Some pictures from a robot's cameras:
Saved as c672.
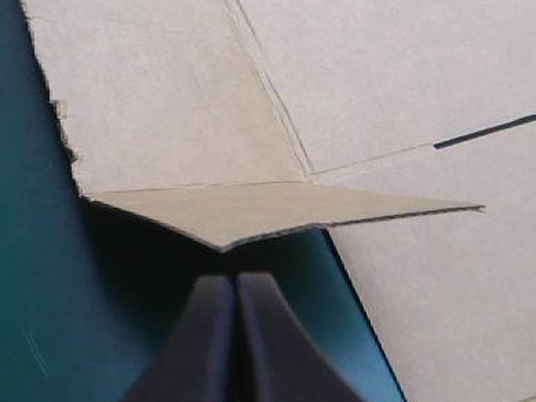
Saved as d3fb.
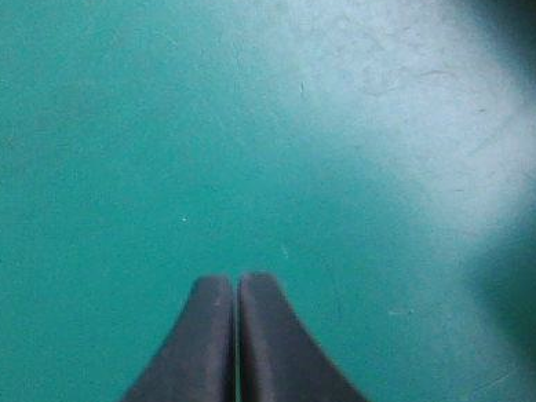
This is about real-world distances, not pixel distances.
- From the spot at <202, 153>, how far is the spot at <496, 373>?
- Looks like 145 mm.
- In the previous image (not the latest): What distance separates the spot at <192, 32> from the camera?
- Approximately 315 mm.
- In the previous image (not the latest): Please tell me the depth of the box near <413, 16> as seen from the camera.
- Roughly 336 mm from the viewpoint.
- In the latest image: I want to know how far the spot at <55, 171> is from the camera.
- Roughly 294 mm from the viewpoint.
